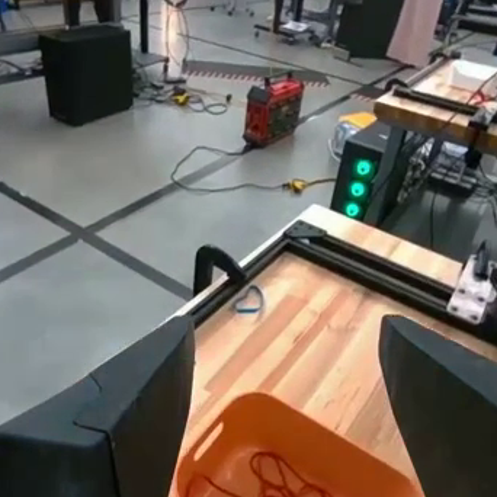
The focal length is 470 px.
how far the orange basket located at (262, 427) from gripper fingers
Answer: 43.5 cm
